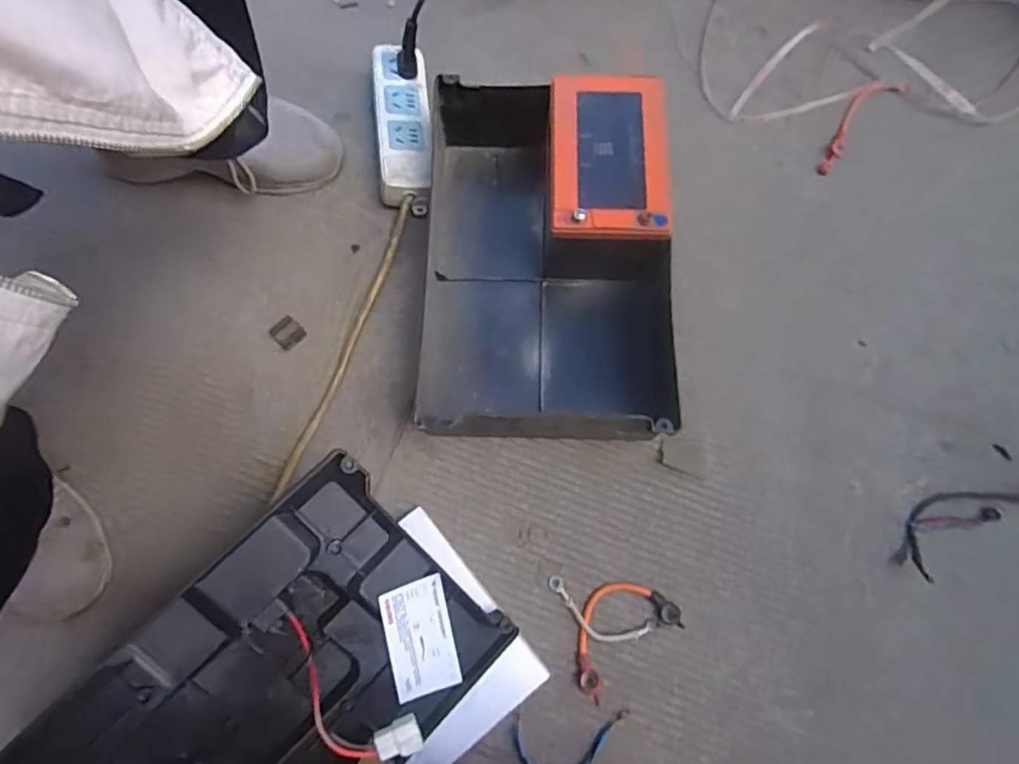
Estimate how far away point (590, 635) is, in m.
0.486
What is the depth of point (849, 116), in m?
0.614
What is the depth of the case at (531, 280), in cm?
53.3
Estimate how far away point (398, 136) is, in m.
0.580
